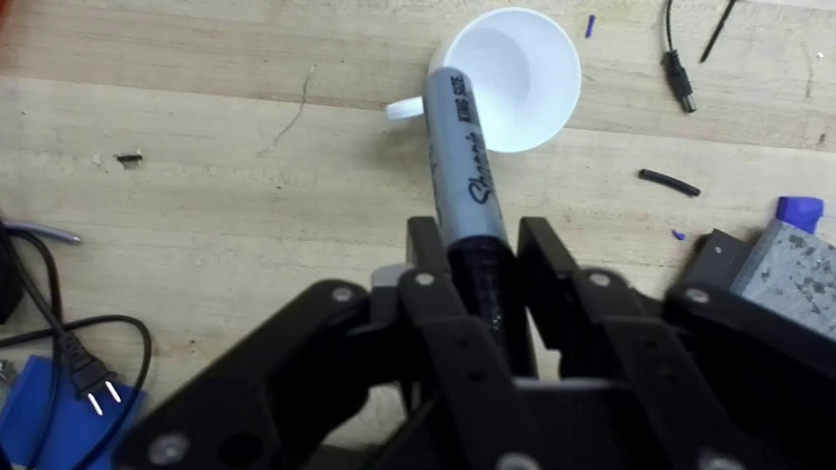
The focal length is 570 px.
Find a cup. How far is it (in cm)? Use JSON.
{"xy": [514, 53], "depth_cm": 30.6}
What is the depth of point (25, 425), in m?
0.382
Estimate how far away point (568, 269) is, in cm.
13.6
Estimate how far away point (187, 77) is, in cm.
36.6
